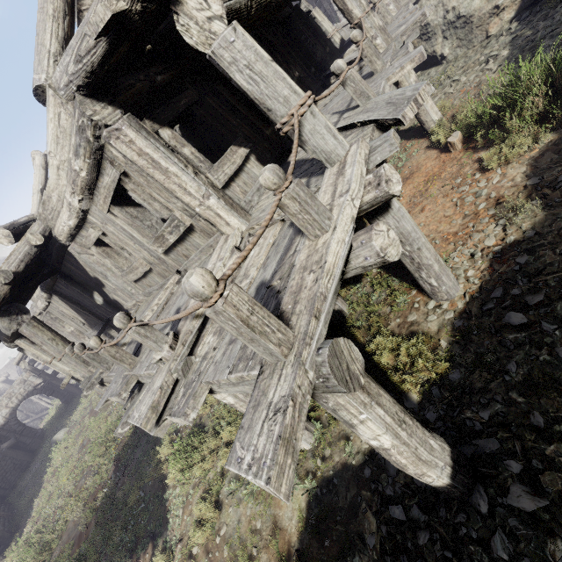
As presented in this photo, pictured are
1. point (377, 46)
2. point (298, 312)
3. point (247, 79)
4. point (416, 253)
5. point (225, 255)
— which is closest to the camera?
point (298, 312)

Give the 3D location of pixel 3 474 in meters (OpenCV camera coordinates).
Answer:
(-21.89, 15.30, 22.20)

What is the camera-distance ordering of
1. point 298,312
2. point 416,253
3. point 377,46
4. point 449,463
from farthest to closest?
point 377,46 > point 416,253 > point 449,463 > point 298,312

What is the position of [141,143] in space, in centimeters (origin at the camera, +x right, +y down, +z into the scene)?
(-192, -189, 387)

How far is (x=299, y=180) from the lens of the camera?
231 centimetres

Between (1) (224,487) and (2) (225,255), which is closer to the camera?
(2) (225,255)

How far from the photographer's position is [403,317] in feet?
14.6

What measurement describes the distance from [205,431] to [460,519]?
18.8 ft

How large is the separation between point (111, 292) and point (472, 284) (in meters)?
9.24

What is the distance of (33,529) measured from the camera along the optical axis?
41.0 ft

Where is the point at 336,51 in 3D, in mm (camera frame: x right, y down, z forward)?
(1953, -8044, 9844)

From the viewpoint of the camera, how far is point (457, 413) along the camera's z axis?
3150 mm

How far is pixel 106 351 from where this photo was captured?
14.3 ft

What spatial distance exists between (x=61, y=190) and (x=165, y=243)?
7.51ft

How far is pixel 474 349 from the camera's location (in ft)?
11.2

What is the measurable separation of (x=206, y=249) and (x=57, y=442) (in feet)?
63.0

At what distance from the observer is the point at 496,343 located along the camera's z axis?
3283 millimetres

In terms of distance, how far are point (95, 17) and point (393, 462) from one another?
191 inches

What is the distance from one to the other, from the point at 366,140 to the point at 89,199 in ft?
16.6

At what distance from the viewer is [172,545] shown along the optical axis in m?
5.41

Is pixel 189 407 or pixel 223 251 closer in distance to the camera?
pixel 189 407

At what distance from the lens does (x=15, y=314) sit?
6289 mm

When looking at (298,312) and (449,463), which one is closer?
(298,312)
